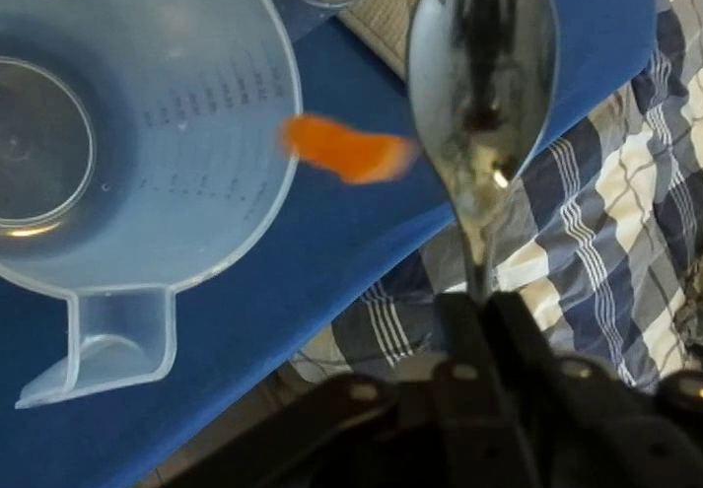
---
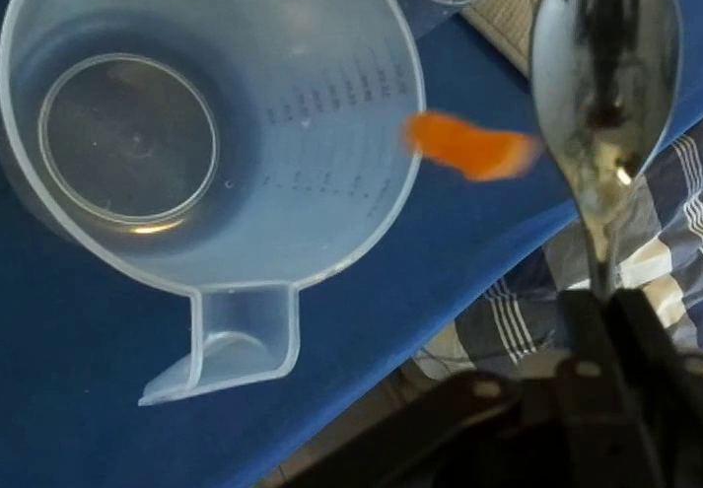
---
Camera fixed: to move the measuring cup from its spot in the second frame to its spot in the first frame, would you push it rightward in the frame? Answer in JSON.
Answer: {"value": "no"}
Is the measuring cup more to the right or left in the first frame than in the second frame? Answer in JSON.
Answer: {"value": "left"}
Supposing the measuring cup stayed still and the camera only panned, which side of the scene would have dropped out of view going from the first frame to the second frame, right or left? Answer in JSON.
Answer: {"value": "right"}
